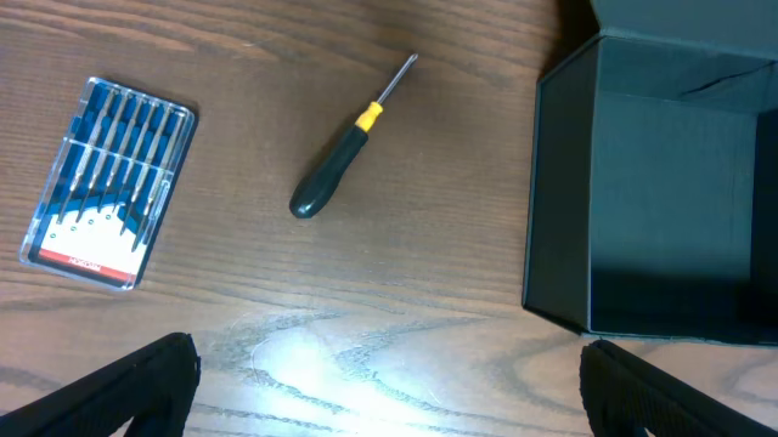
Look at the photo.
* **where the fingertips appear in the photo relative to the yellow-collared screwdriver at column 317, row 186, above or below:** below
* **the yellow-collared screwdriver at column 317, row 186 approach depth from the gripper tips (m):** 0.18
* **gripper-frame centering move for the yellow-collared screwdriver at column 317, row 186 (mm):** 51 to the left, then 28 down
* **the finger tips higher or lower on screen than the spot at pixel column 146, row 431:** higher
